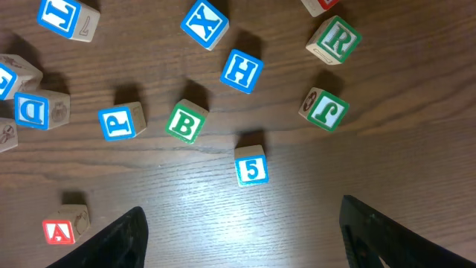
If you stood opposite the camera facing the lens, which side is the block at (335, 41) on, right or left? Left.
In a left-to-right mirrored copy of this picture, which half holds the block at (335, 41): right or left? Left.
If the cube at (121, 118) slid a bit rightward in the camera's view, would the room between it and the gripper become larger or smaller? Smaller.
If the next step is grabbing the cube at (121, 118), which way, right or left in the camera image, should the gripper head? Left.
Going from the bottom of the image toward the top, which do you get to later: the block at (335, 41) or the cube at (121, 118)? The block.
